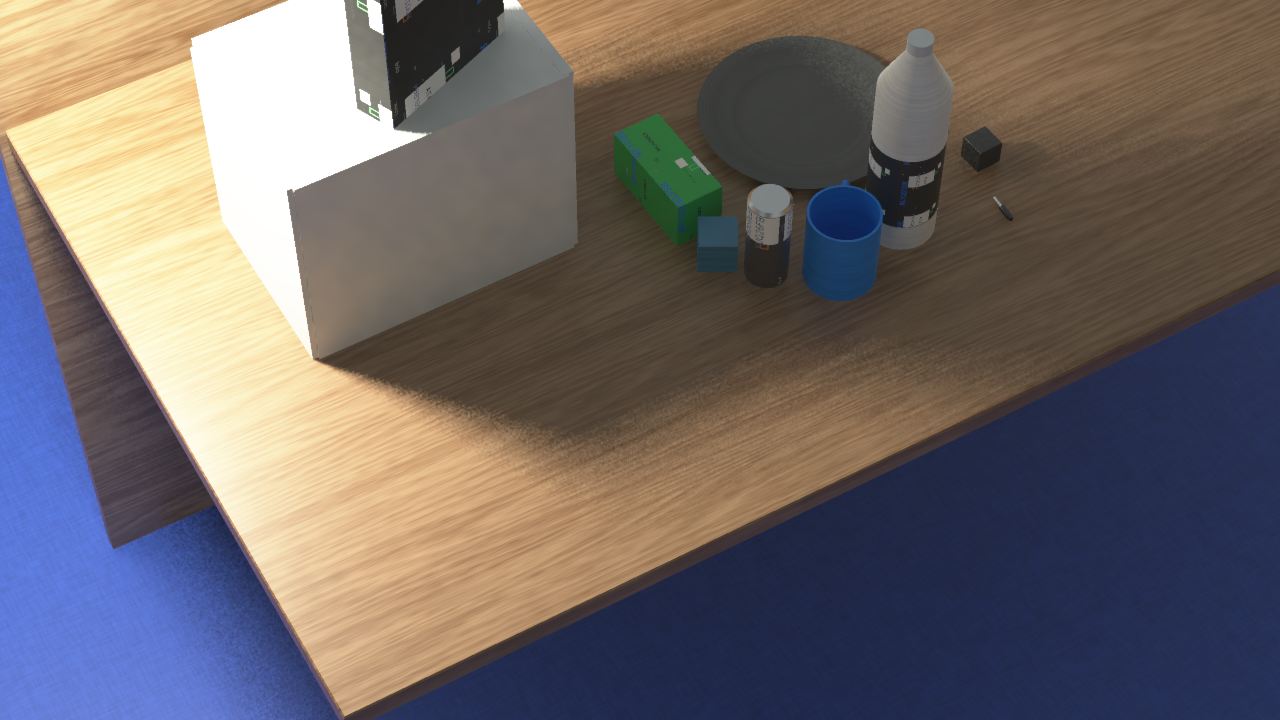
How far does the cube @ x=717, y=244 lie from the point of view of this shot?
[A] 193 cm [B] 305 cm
[B]
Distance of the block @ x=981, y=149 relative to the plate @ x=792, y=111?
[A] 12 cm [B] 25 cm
[B]
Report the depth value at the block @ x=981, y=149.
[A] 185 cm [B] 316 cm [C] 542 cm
[B]
